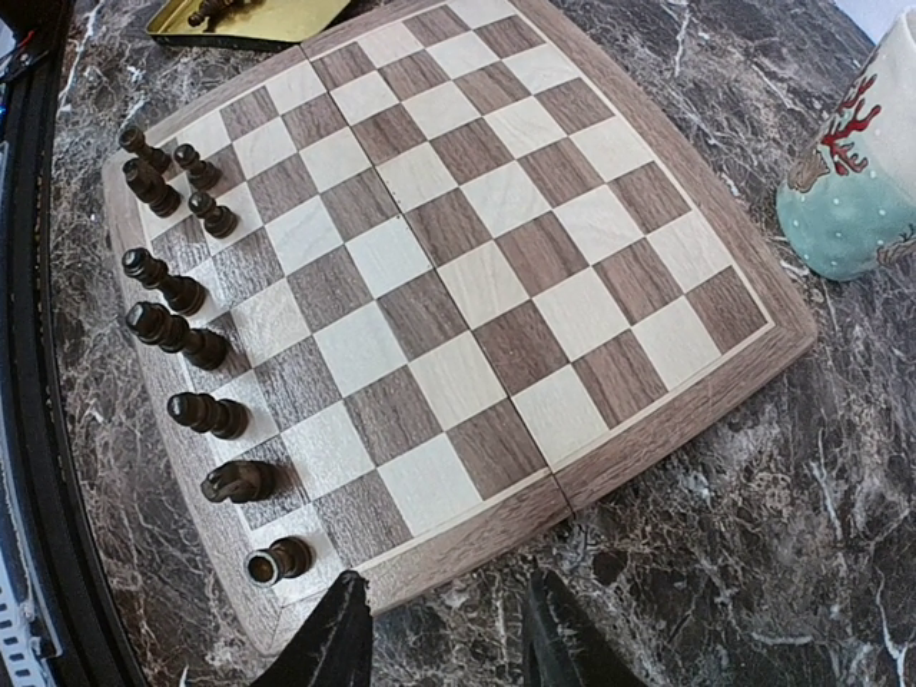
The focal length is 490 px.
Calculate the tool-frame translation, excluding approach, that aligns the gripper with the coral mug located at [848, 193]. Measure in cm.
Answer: In the gripper's frame, pointing the fingers straight at the coral mug located at [848, 193] calls for a shift of 18.5 cm to the right and 7.9 cm up.
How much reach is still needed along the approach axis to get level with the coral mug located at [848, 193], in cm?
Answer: Still 11.9 cm.
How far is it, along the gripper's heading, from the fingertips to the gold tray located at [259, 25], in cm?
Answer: Estimated 29.6 cm.
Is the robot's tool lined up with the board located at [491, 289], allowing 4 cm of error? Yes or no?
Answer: Yes.
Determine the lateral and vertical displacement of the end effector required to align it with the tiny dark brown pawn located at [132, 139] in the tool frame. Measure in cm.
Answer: Jog 16.0 cm to the left and 9.5 cm up.
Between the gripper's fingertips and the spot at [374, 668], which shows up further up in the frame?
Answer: In the frame, the gripper's fingertips appear further up.
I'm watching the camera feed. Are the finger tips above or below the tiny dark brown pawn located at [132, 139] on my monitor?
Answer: In the picture, the finger tips are below the tiny dark brown pawn located at [132, 139].
